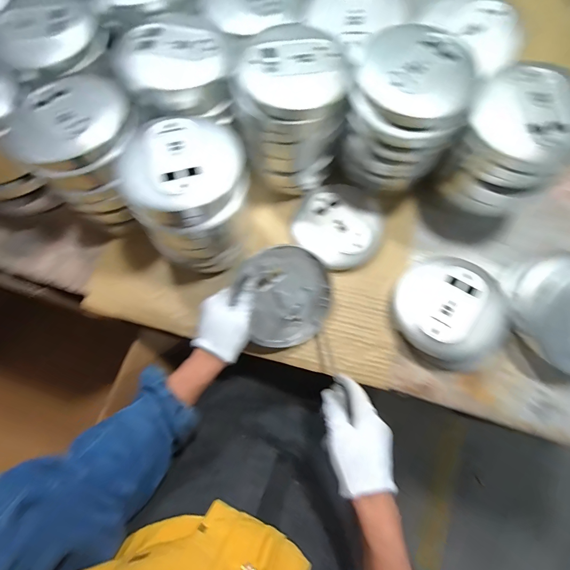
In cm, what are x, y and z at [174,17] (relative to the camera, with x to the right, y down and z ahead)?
(-14.1, -34.0, 39.9)

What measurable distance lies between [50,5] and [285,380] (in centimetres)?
65.8

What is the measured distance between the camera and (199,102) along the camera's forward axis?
387 mm

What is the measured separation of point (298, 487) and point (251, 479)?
0.07 m

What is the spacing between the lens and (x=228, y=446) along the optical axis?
0.42 m

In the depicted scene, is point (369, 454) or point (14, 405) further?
point (14, 405)

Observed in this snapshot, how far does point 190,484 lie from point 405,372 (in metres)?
0.31

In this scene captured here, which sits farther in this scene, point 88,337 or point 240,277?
point 88,337

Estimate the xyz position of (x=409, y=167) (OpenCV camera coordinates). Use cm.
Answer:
(16.2, -15.2, 40.9)

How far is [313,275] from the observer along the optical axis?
1.405 feet

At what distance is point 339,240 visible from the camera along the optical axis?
45.4cm

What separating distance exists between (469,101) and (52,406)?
1147 millimetres

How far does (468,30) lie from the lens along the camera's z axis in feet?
1.33

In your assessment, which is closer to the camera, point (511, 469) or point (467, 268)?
point (467, 268)

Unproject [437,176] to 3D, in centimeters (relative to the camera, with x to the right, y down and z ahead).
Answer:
(22.7, -16.2, 46.8)

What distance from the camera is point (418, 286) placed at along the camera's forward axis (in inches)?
16.75

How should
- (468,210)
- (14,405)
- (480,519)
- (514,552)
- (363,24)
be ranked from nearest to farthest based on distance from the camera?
(363,24) < (468,210) < (14,405) < (514,552) < (480,519)

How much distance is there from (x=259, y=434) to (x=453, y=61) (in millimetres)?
515

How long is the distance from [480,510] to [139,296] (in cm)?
152.5

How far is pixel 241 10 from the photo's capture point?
0.41 meters

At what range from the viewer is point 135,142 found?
356 millimetres

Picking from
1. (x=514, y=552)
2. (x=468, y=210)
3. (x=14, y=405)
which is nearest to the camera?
(x=468, y=210)

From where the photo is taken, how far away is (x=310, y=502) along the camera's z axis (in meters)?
0.41
